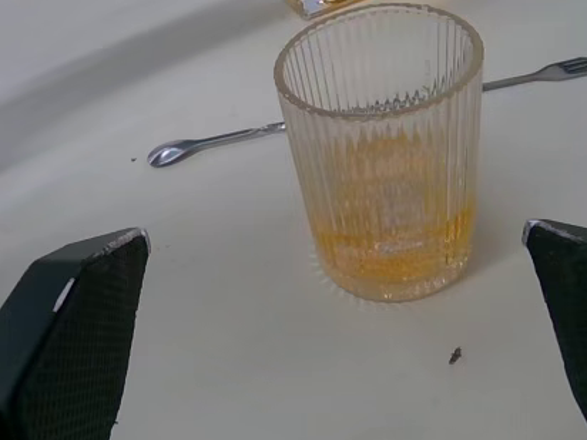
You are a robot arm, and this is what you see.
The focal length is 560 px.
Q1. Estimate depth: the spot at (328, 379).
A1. Approximately 0.206 meters

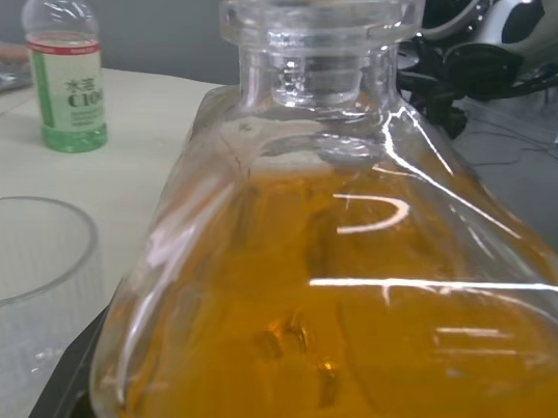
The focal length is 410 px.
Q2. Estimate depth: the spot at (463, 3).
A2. Approximately 0.332 meters

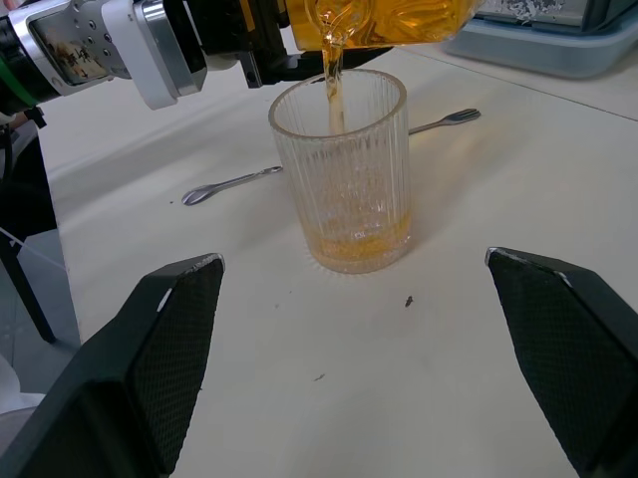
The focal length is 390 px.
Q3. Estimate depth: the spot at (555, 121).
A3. Approximately 0.294 meters

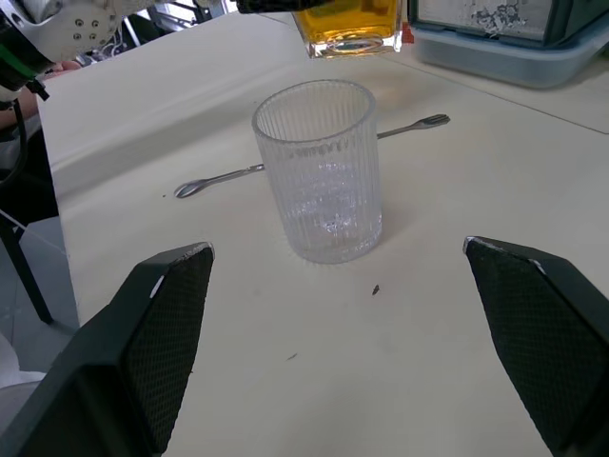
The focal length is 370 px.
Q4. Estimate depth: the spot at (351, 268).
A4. Approximately 0.235 meters

